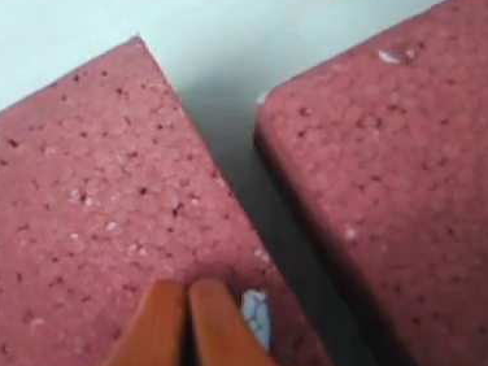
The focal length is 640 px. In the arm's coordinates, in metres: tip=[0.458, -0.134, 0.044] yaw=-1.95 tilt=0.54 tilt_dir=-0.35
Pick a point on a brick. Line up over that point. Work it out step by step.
Brick: at (434, 152)
Spot straight below the gripper: (187, 327)
Error right in the picture ≈ 0.051 m
Error up in the picture ≈ 0.037 m
Picture right, in the arm's axes = (cos(yaw), sin(yaw)) = (cos(-1.95), sin(-1.95)) = (-0.370, -0.929)
Picture up, in the arm's axes = (-sin(yaw), cos(yaw)) = (0.929, -0.370)
Move = error right × picture right + error up × picture up = 0.051 × (-0.370, -0.929) + 0.037 × (0.929, -0.370) = (0.016, -0.061) m
Goal = tip + move = (0.458, -0.134) + (0.016, -0.061) = (0.474, -0.195) m
Length of the move = √(0.016² + (-0.061)²) = 0.063 m
Lined up before moving (within 0.02 m)? 0.063 ≥ 0.02, so no
